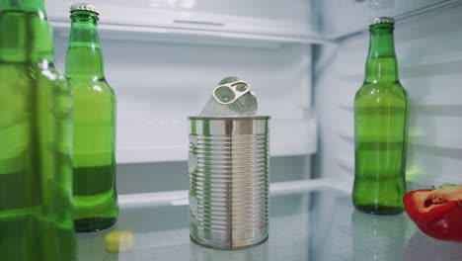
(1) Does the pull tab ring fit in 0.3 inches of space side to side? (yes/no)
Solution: no
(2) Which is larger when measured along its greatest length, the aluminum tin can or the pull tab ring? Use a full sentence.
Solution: In reality, between the aluminum tin can and the pull tab ring, the bigger object is the aluminum tin can.
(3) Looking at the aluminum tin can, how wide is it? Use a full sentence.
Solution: The span of the aluminum tin can from edge to edge is 2.8 inches.
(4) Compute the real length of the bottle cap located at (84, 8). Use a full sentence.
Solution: Measured end to end, the bottle cap located at (84, 8) is approximately 1.1 inches.
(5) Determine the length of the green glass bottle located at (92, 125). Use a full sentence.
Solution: A ruler laid along the green glass bottle located at (92, 125) would read about 9.0 inches.
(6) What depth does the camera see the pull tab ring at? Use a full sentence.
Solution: From the viewpoint of this photo, the pull tab ring is 21.0 inches away.
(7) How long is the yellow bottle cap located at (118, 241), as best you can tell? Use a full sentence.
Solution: The overall length of the yellow bottle cap located at (118, 241) works out to 1.1 inches.
